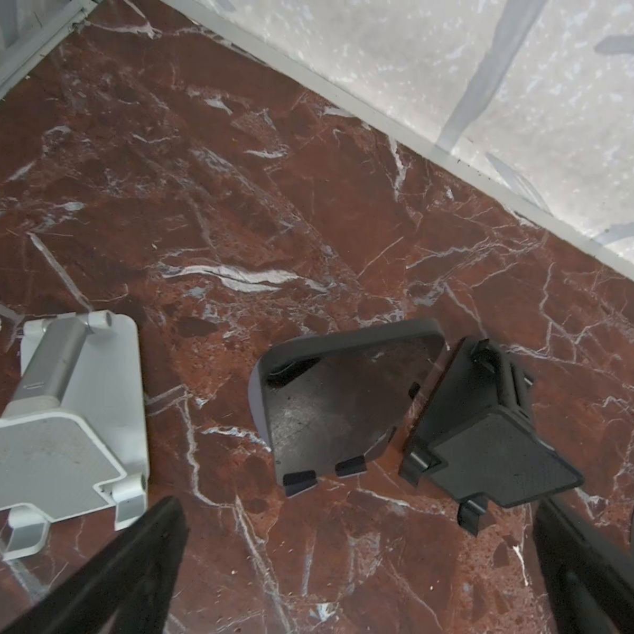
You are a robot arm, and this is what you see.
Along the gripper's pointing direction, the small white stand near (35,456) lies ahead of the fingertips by 6 centimeters.
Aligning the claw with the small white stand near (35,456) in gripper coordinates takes 15 centimeters to the left and 4 centimeters down.
